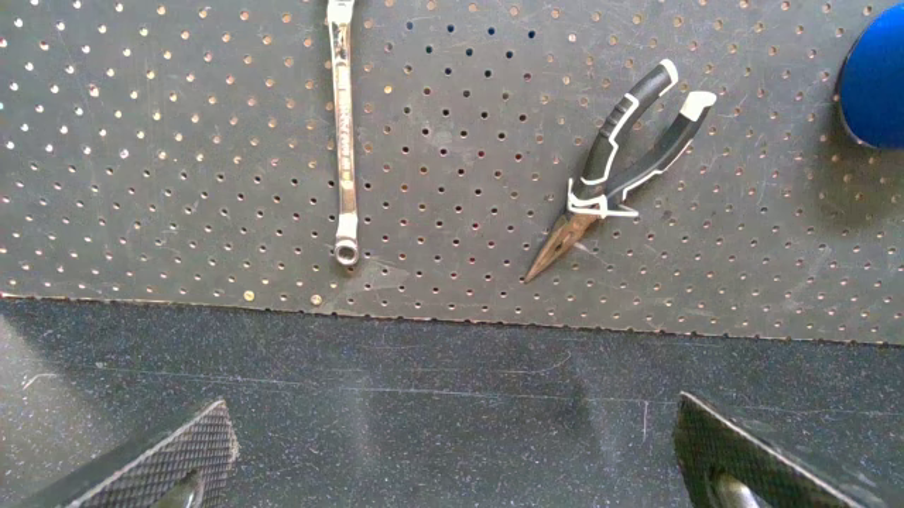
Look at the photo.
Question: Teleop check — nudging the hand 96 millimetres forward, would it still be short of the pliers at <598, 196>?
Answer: Yep.

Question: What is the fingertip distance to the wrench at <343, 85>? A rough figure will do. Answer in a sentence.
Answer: The fingertips are 248 millimetres from the wrench at <343, 85>.

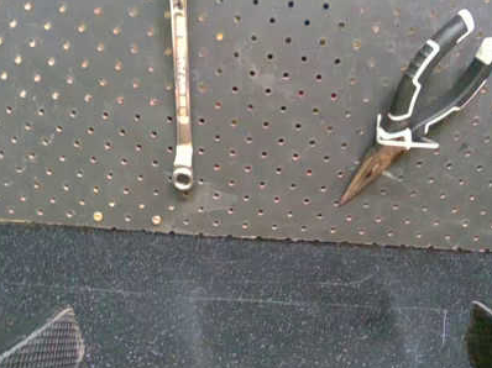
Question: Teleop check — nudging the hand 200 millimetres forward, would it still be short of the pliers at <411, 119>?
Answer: Yep.

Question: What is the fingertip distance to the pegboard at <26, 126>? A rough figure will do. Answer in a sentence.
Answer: The fingertips are 310 millimetres from the pegboard at <26, 126>.

